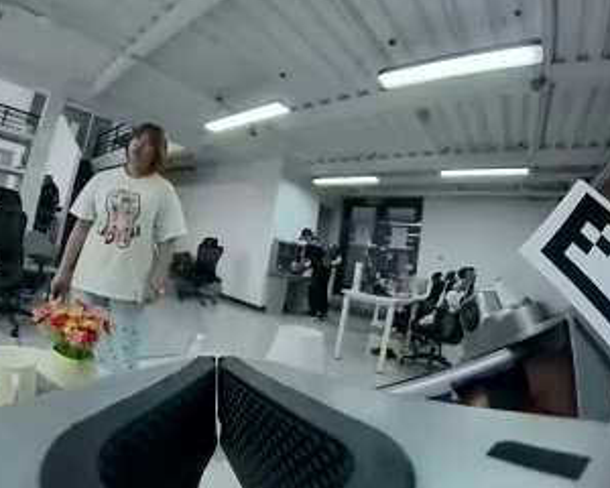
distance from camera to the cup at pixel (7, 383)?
The cup at pixel (7, 383) sits about 32.6 cm away.
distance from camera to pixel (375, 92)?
Pixel (375, 92) sits about 310.4 cm away.
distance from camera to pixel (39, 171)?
Pixel (39, 171) sits about 263.8 cm away.
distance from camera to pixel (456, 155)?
Pixel (456, 155) sits about 445.3 cm away.
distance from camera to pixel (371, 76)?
Pixel (371, 76) sits about 285.2 cm away.
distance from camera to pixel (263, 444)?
Pixel (263, 444) sits about 8.2 cm away.
